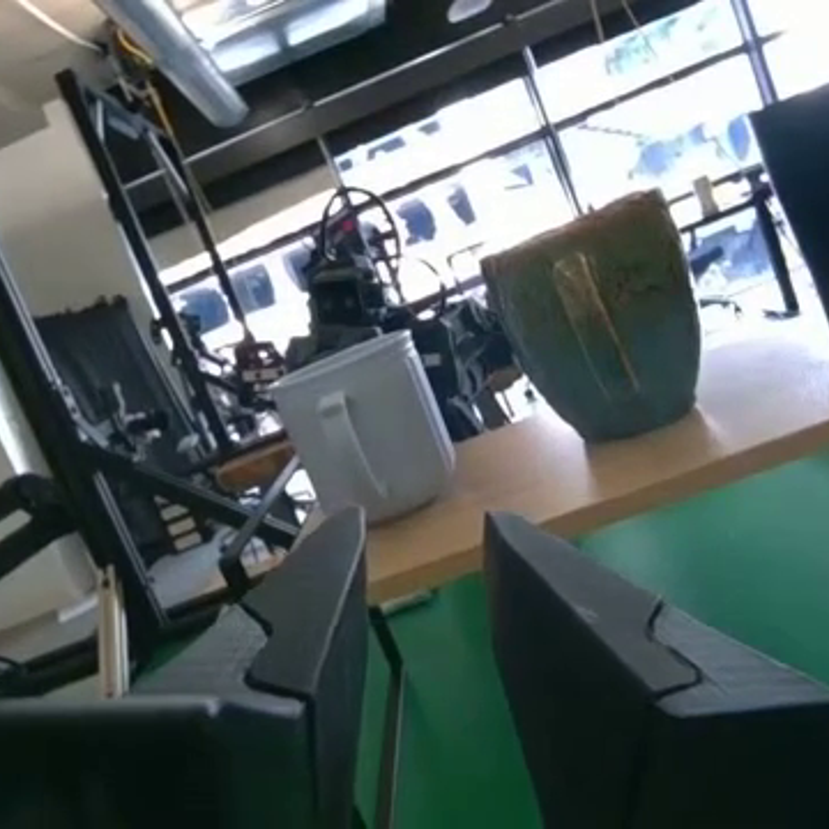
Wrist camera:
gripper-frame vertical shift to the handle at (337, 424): 88 mm down
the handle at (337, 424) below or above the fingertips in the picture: Above
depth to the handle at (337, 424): 398 mm
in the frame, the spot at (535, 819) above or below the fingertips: Below
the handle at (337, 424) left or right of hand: Left
